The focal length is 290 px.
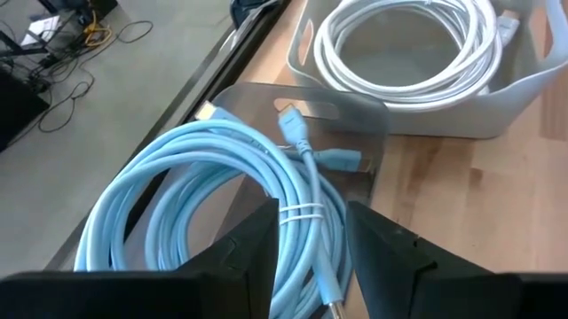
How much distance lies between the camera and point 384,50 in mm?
313

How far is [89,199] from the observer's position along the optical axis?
1688mm

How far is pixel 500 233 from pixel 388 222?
174 millimetres

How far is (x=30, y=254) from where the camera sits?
159.5 centimetres

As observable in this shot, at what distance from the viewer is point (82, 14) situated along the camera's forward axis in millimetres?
2840

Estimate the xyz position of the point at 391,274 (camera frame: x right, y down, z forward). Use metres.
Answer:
(0.025, 0.027, 0.069)

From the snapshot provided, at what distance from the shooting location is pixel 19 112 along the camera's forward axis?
7.141ft

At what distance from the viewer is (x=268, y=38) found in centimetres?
38.4

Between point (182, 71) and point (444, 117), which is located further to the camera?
point (182, 71)

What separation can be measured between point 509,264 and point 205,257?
0.715ft

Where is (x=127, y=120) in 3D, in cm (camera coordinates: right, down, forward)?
(-110.2, -29.2, 197.7)

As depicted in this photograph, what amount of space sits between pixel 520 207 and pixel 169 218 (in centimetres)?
25.3

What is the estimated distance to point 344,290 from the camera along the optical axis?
207 mm

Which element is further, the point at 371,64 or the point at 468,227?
the point at 371,64

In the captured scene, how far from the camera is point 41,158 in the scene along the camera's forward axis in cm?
201.2

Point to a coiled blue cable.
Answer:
(213, 204)

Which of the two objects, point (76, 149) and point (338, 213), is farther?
point (76, 149)

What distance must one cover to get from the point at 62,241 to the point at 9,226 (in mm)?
479
